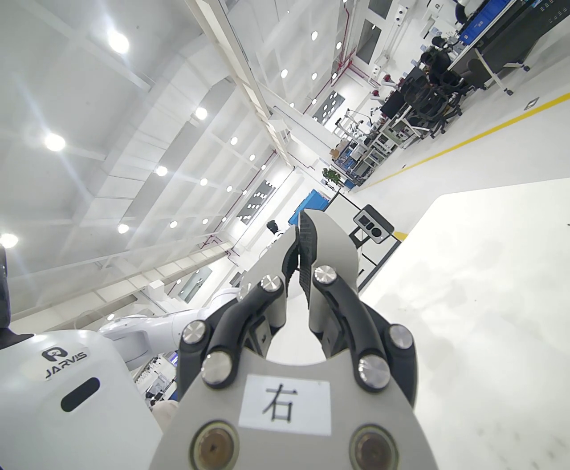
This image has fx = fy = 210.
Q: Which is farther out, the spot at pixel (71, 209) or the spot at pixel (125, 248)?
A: the spot at pixel (125, 248)
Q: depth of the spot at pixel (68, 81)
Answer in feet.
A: 7.4 feet
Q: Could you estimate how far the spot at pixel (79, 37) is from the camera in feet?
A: 6.7 feet
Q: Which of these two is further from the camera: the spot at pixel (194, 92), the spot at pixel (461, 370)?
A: the spot at pixel (194, 92)
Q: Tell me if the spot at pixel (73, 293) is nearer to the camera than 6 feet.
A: no
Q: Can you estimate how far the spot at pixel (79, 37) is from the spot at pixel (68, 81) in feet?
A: 1.7 feet
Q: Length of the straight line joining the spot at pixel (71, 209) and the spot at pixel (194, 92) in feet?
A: 8.9 feet
